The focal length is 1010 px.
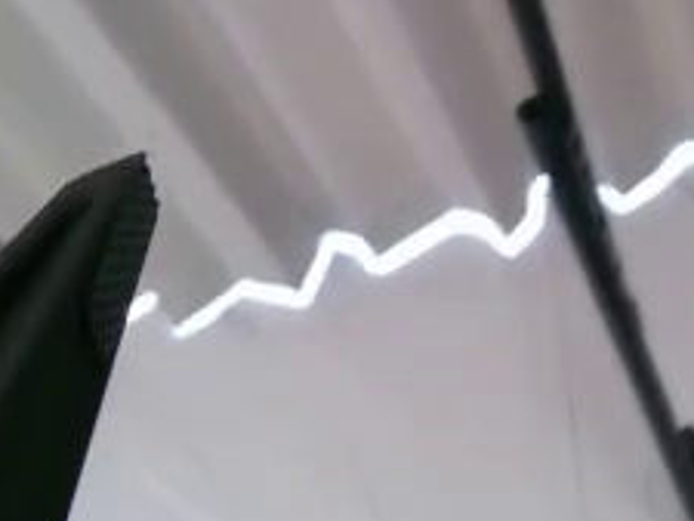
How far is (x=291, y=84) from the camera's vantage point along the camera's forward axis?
1372 mm

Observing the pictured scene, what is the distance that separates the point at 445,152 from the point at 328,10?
286mm

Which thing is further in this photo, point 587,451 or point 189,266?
point 189,266

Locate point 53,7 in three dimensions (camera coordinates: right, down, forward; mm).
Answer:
(-363, -317, 1292)

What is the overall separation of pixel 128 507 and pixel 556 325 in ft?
2.238

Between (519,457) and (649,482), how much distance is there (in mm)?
173

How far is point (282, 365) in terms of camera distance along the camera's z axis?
61.46 inches

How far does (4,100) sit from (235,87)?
31.3 centimetres

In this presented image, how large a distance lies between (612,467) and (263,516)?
488mm

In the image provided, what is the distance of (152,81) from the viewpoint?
1.375 m

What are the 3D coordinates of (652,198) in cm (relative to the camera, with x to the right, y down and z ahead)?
(45.3, -9.0, 145.4)

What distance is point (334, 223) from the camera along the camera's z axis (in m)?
1.567

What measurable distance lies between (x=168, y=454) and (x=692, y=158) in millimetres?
895

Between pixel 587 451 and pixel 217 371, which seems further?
pixel 217 371

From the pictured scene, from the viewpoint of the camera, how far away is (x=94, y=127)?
4.720 feet

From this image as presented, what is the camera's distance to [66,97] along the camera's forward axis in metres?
1.399

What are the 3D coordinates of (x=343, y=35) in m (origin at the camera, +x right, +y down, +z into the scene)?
(-0.002, -0.293, 1.310)

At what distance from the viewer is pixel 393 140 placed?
1.441 metres

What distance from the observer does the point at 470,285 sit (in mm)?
1500

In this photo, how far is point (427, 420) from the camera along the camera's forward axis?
140.9cm
